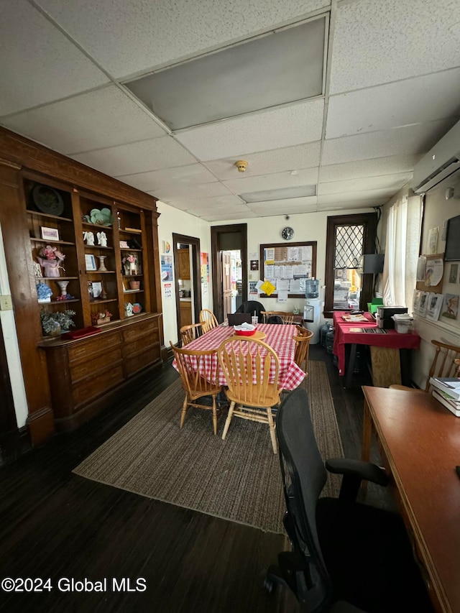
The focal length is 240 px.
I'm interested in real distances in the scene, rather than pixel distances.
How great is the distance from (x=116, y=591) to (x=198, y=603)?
1.28 feet

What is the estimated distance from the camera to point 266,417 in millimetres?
2078

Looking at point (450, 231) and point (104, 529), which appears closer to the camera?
point (104, 529)

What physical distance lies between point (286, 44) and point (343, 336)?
2485 millimetres

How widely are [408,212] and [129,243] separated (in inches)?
140

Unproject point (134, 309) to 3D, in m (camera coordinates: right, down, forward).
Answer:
(-1.35, 0.04, 3.44)

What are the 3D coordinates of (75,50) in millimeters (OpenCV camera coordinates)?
(-724, -1196, 1132)

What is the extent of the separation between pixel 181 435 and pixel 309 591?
5.33 ft

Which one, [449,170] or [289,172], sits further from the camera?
[289,172]

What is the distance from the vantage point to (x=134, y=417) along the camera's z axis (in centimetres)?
244

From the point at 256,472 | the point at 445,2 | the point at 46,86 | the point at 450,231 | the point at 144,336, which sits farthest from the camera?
the point at 144,336

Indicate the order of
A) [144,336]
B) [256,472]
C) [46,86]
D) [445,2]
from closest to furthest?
[445,2]
[46,86]
[256,472]
[144,336]

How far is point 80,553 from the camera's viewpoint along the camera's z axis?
126 cm

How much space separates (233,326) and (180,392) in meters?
1.03

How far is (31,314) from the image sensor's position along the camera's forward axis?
6.65 feet

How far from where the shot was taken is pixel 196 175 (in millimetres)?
2686

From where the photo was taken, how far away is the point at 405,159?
236 centimetres

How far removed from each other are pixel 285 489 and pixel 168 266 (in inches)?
143

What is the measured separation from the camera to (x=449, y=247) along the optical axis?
2055mm

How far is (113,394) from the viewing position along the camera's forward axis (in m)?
2.75

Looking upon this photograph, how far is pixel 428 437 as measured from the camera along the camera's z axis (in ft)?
3.46

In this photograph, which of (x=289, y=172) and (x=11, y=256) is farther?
(x=289, y=172)

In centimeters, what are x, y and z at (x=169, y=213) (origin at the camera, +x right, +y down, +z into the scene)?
(-99, -154, 398)
